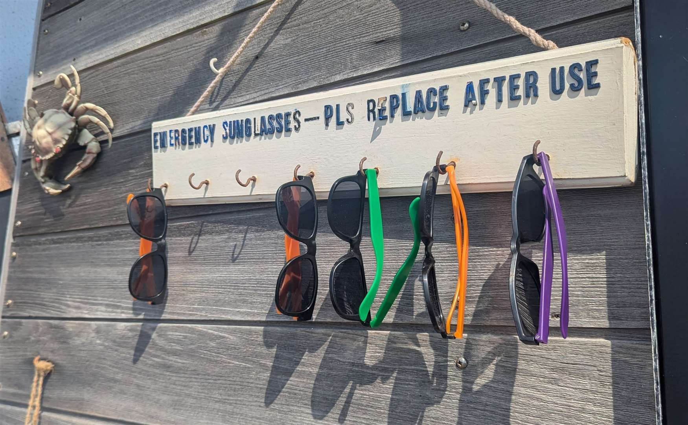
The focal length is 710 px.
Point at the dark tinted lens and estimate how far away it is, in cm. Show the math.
Pixel: (528, 295)
Endpoints: (525, 258), (530, 335)
Apparent span = √((530 - 525)² + (335 - 258)²) = 77 px
True span ≈ 5.6 cm
Depth = focal length × true span / apparent span = 710 × 5.6 / 77 = 51.6 cm
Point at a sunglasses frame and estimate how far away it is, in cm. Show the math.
Pixel: (517, 245)
Endpoints: (521, 340), (525, 156)
Apparent span = √((525 - 521)² + (340 - 156)²) = 184 px
True span ≈ 13.4 cm
Depth = focal length × true span / apparent span = 710 × 13.4 / 184 = 51.7 cm
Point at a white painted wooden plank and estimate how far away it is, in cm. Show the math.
Pixel: (420, 137)
Endpoints: (155, 162), (636, 110)
Apparent span = √((636 - 155)² + (162 - 110)²) = 484 px
True span ≈ 39.6 cm
Depth = focal length × true span / apparent span = 710 × 39.6 / 484 = 58.1 cm
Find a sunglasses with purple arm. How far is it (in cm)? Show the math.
Pixel: (532, 231)
Endpoints: (535, 143), (536, 343)
Apparent span = √((536 - 535)² + (343 - 143)²) = 200 px
True span ≈ 14.6 cm
Depth = focal length × true span / apparent span = 710 × 14.6 / 200 = 51.8 cm
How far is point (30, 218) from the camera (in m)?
0.928
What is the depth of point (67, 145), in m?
0.864
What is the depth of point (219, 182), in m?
0.716
